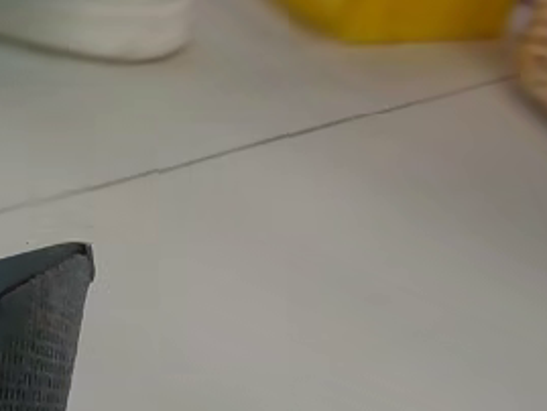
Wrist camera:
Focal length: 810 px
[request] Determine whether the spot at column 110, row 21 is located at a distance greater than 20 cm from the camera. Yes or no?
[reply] Yes
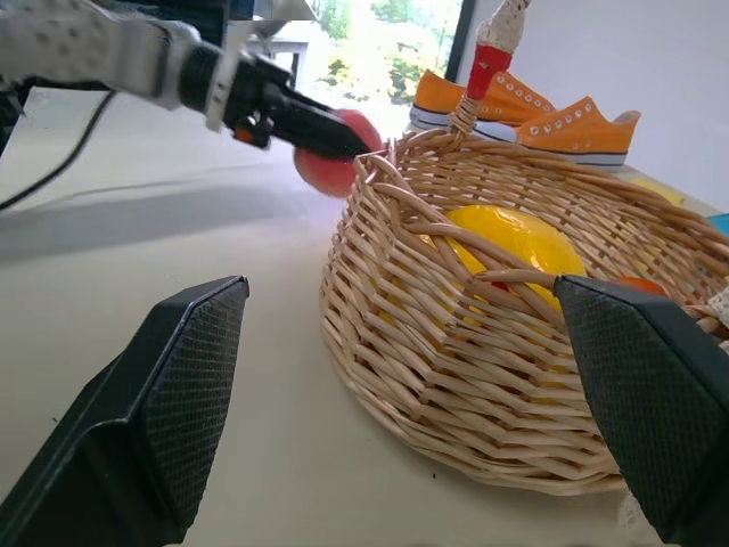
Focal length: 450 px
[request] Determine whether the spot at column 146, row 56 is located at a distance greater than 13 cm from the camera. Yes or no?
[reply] Yes
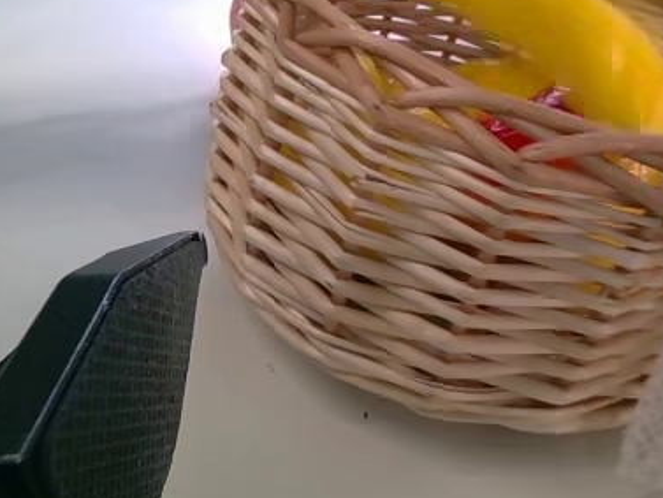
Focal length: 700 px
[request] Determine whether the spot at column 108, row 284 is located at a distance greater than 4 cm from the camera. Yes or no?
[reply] Yes
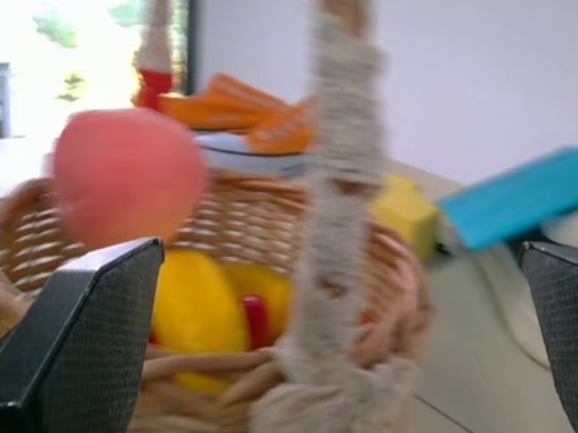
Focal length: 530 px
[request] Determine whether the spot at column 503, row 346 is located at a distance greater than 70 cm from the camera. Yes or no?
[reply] No
